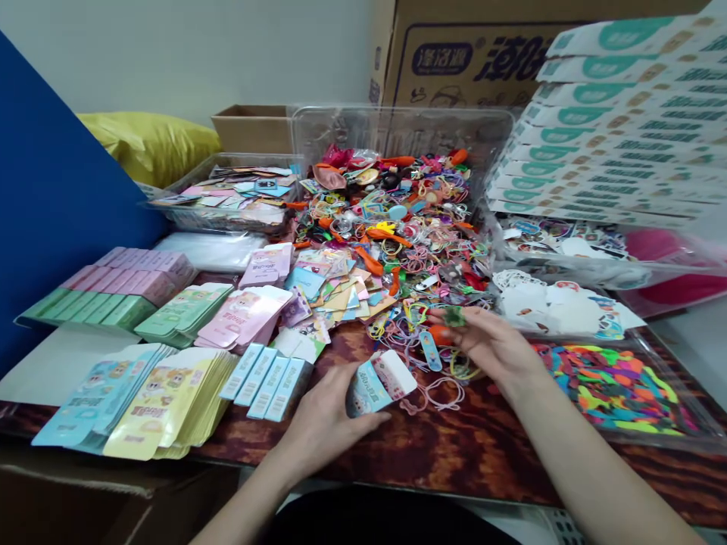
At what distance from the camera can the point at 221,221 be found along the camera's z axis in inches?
22.54

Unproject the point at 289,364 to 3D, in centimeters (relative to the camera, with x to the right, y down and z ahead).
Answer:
(-10.6, 17.1, 32.6)

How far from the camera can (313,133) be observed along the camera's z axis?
0.578 metres

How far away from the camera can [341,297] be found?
43.4 cm

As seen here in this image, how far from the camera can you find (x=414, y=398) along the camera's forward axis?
0.369 m

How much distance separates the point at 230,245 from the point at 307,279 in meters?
0.265

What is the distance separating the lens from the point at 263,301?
0.404 meters

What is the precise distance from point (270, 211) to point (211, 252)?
19.6 centimetres

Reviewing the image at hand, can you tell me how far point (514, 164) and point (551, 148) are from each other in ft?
0.179

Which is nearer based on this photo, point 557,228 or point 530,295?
point 530,295

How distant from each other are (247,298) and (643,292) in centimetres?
113.0

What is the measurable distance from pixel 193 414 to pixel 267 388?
0.303 feet

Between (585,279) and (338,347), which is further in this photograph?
(585,279)

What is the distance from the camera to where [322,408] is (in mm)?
267

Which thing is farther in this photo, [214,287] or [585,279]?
[585,279]

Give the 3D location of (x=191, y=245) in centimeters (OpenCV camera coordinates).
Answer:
(-43.4, -9.1, 55.2)

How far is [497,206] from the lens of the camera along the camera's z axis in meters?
0.551

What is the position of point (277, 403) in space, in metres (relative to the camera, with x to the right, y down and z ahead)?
(-0.110, 0.218, 0.291)

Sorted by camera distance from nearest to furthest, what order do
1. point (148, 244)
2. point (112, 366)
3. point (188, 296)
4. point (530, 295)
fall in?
point (112, 366) < point (188, 296) < point (530, 295) < point (148, 244)

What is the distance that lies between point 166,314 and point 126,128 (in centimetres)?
75.2

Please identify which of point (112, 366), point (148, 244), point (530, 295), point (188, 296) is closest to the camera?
point (112, 366)

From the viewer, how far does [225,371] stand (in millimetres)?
320

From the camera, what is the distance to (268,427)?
32.5 cm
